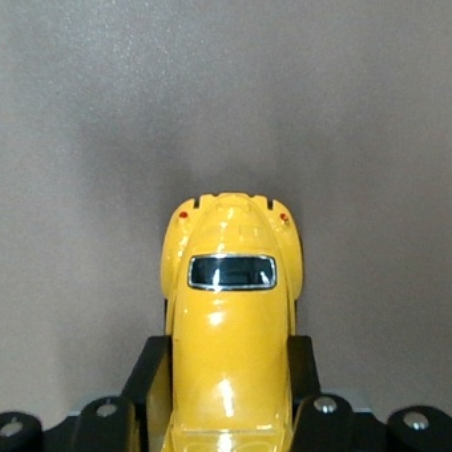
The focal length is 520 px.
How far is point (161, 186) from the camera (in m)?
0.184
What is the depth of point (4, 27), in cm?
17.4
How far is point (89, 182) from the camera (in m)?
0.181
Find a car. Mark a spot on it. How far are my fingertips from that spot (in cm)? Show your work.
Where the fingertips would meet: at (229, 360), depth ≈ 16.4 cm
Car: at (231, 247), depth ≈ 14.8 cm
Ahead = object depth - fingertip depth = 14.8 - 16.4 = -1.6 cm
Right of the fingertips ≈ 0.2 cm
Down from the fingertips ≈ -3.8 cm
Distance = √(ahead² + right² + down²) = √((-1.6)² + 0.2² + (-3.8)²) = 4.1 cm
